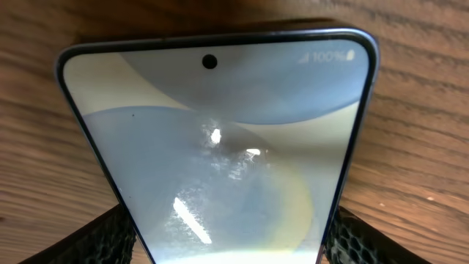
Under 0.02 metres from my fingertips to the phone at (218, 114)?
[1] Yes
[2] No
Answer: [2]
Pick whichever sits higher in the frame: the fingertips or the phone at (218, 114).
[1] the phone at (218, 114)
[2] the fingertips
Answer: [1]
